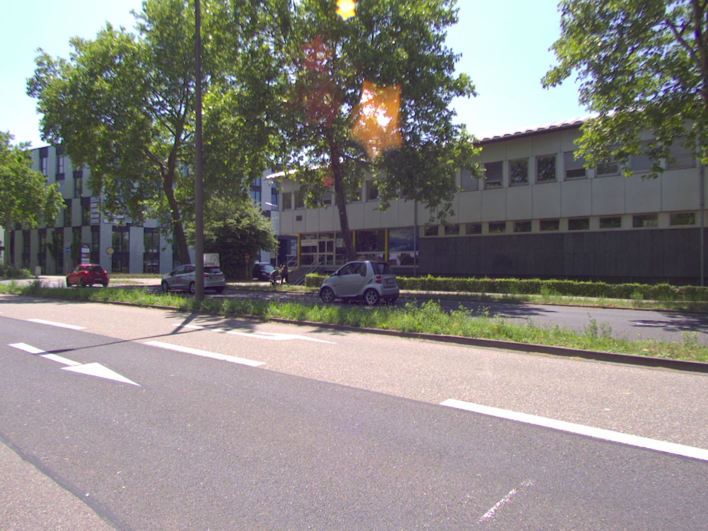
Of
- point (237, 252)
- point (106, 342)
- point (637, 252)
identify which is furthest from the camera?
point (237, 252)

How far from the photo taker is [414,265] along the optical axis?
36.3 m

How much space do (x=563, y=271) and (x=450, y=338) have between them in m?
20.2

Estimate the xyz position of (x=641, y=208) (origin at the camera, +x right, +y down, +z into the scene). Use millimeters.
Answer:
(13838, -2676, 24112)

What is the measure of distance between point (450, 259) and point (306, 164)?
36.3 feet

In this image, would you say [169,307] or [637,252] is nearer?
[169,307]

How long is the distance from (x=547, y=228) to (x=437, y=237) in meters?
6.57

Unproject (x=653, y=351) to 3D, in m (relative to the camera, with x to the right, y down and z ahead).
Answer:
(4.40, 1.23, 7.41)

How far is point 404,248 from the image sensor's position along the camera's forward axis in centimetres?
3381

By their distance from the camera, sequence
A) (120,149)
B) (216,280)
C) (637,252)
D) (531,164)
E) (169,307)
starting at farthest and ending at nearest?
(120,149)
(531,164)
(637,252)
(216,280)
(169,307)

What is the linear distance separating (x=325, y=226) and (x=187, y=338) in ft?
92.1

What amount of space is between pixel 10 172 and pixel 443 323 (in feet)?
180

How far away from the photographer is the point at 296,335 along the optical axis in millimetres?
9963

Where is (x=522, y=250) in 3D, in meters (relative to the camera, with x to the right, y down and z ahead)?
(9.56, -0.87, 28.22)

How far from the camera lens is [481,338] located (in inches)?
348

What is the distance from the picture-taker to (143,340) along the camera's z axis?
939cm

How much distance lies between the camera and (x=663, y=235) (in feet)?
78.8

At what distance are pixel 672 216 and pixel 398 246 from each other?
51.8 feet

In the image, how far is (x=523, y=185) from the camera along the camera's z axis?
91.0ft

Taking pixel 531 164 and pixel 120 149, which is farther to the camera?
pixel 120 149

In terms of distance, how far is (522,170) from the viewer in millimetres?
31304

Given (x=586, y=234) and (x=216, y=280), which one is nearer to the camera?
(x=216, y=280)

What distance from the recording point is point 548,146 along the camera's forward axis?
2688cm
